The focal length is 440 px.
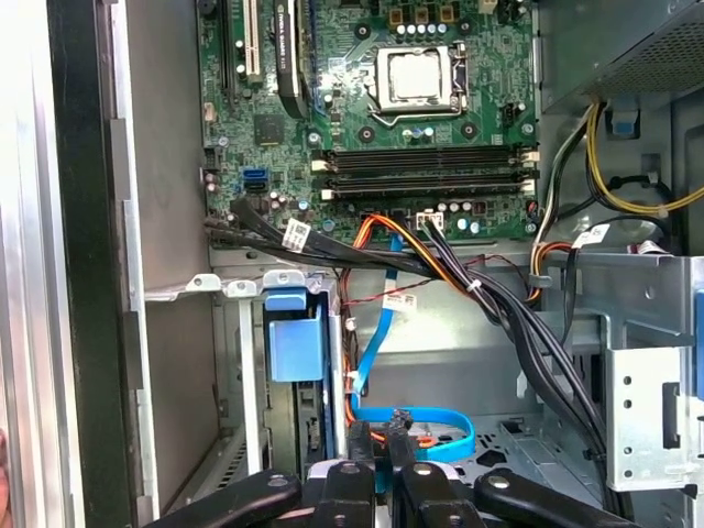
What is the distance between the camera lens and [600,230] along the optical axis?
0.246 meters

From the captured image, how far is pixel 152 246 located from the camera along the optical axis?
0.764 feet

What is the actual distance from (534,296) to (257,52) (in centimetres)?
25.4

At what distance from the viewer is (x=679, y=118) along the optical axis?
0.320 meters

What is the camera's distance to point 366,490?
4.03 inches

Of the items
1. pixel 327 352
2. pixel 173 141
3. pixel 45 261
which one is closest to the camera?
pixel 327 352

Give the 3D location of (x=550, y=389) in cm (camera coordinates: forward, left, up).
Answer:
(22.0, -10.2, -6.1)

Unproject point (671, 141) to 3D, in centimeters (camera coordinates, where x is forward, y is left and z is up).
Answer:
(32.7, -24.4, 9.8)

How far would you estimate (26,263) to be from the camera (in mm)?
343

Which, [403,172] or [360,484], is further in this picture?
[403,172]

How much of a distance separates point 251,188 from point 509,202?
0.190 m

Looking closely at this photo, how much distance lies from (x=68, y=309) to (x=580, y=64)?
30.8 cm

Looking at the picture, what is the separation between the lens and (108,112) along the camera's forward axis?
0.168 m

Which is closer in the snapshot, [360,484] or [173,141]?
[360,484]

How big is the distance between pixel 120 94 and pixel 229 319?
0.661 ft

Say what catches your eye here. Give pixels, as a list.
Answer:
- flat blue data cable (431, 417)

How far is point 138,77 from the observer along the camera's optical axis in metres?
0.223

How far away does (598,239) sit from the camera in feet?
0.794
